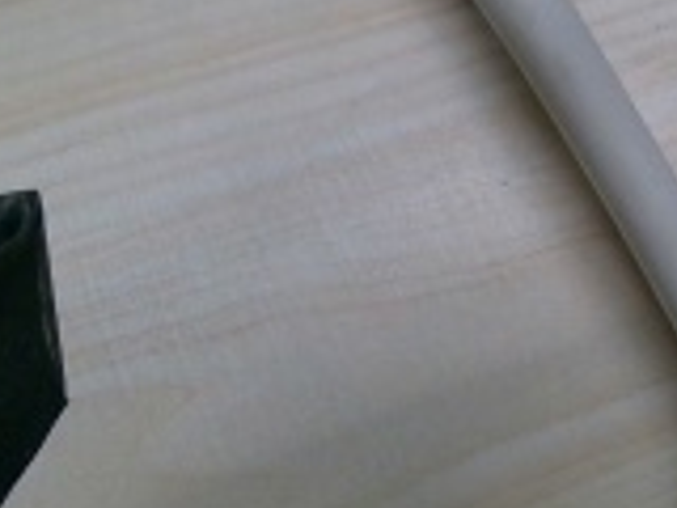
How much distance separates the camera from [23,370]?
0.090 meters

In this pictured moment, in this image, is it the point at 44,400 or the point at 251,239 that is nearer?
the point at 44,400

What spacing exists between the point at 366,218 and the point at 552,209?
34 millimetres

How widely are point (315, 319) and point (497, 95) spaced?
0.182 ft

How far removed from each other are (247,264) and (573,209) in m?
0.060

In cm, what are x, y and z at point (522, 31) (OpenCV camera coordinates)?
(3.3, -4.0, 16.0)

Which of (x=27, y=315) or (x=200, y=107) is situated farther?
(x=200, y=107)

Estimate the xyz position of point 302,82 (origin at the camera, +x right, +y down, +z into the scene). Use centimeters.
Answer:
(-0.7, -3.3, 17.7)

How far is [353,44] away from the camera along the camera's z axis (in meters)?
0.179

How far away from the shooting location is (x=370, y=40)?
0.179 meters

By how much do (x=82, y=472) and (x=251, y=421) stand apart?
1.12 inches

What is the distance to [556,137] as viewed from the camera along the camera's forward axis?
17.0 cm

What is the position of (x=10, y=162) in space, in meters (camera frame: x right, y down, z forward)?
(-0.060, -0.017, 0.175)

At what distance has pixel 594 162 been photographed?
15.4 centimetres

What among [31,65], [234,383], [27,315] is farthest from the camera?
[31,65]

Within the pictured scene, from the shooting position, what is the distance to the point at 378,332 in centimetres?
16.0

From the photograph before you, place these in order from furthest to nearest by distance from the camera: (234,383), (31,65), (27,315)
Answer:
(31,65)
(234,383)
(27,315)

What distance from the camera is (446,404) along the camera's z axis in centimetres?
15.5

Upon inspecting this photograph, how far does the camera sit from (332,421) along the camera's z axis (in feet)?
0.510

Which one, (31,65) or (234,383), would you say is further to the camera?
(31,65)

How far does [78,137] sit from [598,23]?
0.338ft

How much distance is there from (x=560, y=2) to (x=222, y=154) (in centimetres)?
6.8

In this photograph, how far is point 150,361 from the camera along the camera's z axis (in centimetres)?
16.1
